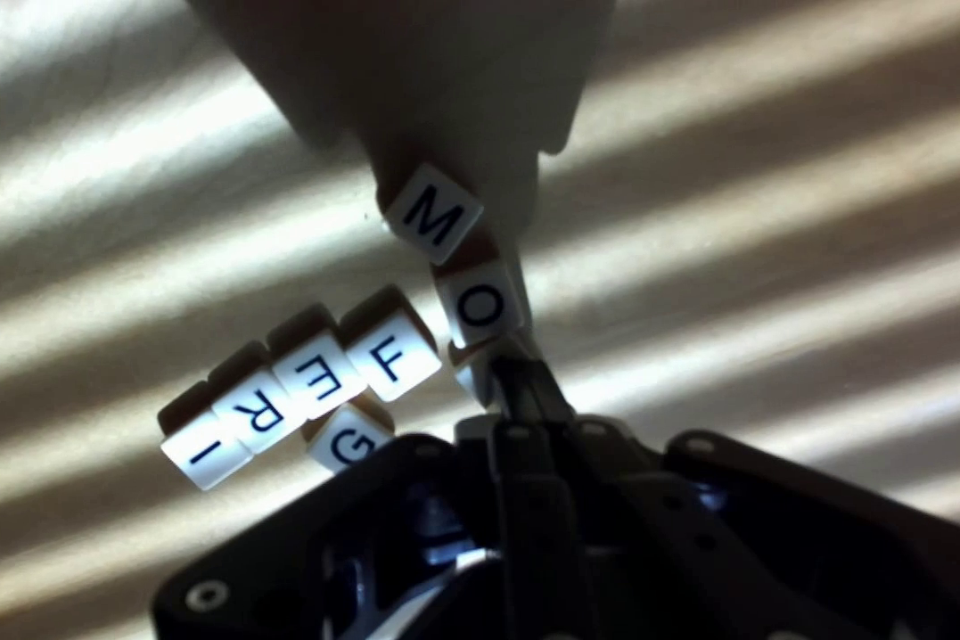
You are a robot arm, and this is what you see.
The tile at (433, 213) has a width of 19 mm.
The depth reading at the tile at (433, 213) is 154 mm.
